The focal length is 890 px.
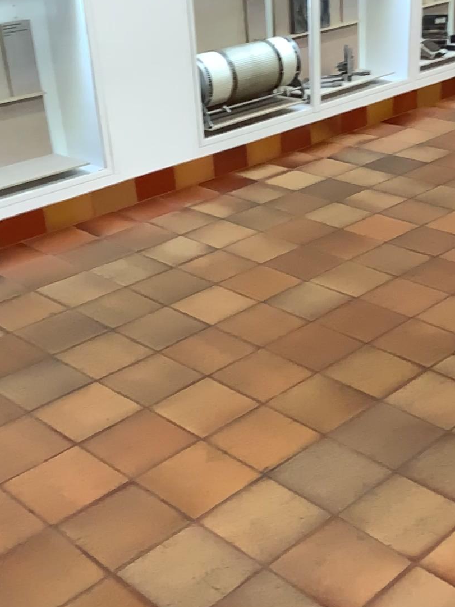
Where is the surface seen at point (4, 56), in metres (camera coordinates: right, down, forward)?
(-1.01, -1.11, 4.22)

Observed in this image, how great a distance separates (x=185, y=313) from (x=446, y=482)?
130 cm

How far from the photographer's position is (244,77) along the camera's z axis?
482 centimetres

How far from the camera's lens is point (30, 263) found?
12.5 ft

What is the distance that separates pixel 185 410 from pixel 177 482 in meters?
0.35

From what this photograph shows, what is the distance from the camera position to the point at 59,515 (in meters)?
2.28

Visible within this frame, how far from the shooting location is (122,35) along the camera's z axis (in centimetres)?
412

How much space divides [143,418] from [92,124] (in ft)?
6.32

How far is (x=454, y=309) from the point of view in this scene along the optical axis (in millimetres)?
3183

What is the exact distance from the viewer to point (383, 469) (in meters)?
2.37

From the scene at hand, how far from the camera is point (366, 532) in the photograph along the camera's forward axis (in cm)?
215

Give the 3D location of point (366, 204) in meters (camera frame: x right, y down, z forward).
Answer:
(0.66, -0.47, 4.24)

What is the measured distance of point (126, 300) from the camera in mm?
3411

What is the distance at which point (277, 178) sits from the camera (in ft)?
15.2

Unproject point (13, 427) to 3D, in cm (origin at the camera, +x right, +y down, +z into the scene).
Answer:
(-63, 37, 267)
